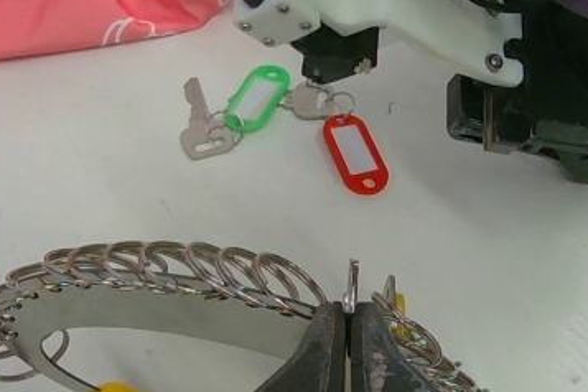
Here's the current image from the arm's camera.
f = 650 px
### Someone named the side of the red tag at pixel (351, 144) that the green tag at pixel (252, 106) is on and got it wrong. Which side did they name, left or right? Format: JSON
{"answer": "right"}

### Quick one: tapping the green tag at pixel (252, 106) to move it farther from the red tag at pixel (351, 144). right or left side, as seen in the image? Format: JSON
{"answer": "right"}

